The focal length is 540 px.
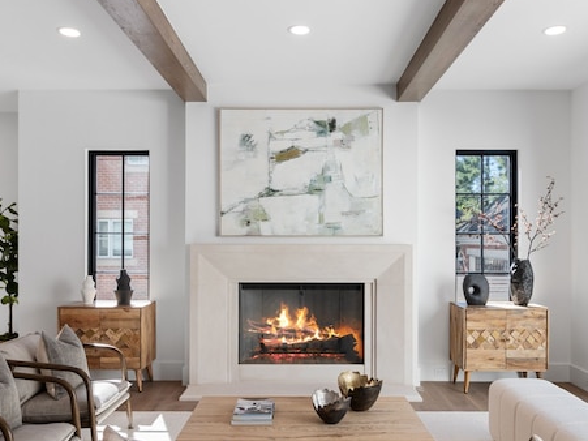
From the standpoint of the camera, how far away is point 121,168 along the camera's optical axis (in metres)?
5.07

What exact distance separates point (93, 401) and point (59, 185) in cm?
262

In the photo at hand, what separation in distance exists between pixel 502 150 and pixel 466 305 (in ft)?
4.86

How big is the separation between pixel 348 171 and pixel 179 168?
1533 mm

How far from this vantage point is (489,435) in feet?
11.3

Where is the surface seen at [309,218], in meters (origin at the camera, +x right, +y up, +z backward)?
(0.14, 0.01, -4.67)

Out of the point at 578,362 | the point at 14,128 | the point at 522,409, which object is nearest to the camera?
the point at 522,409

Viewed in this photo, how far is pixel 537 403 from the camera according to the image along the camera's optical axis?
282 cm

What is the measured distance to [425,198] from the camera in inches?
193

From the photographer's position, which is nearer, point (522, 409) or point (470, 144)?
point (522, 409)

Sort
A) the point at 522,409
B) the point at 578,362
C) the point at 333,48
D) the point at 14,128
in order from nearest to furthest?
the point at 522,409
the point at 333,48
the point at 578,362
the point at 14,128

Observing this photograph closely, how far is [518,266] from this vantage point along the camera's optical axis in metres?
4.54

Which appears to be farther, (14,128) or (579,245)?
(14,128)

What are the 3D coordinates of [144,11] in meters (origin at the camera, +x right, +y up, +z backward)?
(-0.77, 1.07, -2.85)

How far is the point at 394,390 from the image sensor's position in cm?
434

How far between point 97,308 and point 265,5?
2.80 meters

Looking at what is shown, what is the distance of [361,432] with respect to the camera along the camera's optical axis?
2581 mm

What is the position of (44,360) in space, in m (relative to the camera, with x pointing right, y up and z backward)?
(-1.37, -0.77, -2.99)

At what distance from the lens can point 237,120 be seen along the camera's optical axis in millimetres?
4704

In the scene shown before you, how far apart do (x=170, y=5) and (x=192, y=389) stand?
2894mm

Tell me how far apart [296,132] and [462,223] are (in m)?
1.73

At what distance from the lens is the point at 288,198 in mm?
4684

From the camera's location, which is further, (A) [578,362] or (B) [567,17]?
(A) [578,362]
